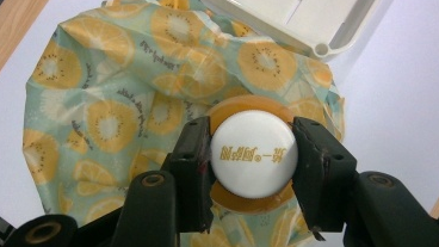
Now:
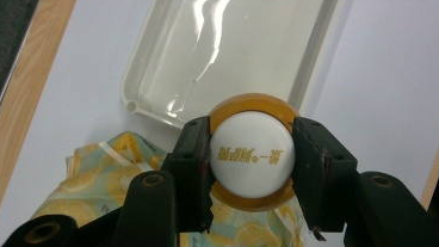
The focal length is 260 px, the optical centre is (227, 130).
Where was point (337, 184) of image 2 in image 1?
on the gripper
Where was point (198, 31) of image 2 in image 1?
out of view
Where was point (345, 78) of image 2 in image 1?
[416, 1]
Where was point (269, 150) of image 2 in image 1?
moved
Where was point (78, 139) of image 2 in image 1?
hidden
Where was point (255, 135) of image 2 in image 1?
moved
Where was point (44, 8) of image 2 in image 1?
out of view
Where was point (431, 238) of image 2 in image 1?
on the gripper
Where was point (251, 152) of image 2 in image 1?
moved
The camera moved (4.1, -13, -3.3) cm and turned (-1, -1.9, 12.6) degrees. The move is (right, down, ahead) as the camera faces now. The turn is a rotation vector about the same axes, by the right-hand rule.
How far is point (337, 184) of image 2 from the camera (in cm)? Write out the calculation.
In image 1: it moves with the camera, so can't triangulate
Estimated depth ≈ 7.5 cm
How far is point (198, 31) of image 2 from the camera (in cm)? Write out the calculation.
In image 1: out of view, so can't triangulate
Estimated depth ≈ 33.3 cm
